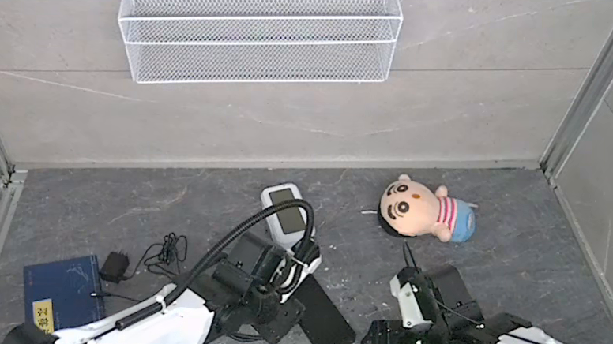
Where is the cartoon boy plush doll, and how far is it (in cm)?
(410, 207), 105.4 cm
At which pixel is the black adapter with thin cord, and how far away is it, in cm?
(165, 259), 107.3 cm
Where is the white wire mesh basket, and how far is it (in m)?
(331, 35), 0.904 m
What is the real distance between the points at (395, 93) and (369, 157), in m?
0.167
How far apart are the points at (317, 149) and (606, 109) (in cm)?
55.8
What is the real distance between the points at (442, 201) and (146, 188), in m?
0.592
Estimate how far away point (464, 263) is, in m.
1.080
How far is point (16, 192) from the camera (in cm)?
121.5
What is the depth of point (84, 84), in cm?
110.4
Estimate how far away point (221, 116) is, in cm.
117.6
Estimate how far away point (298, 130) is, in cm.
120.9
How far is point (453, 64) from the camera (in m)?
1.082
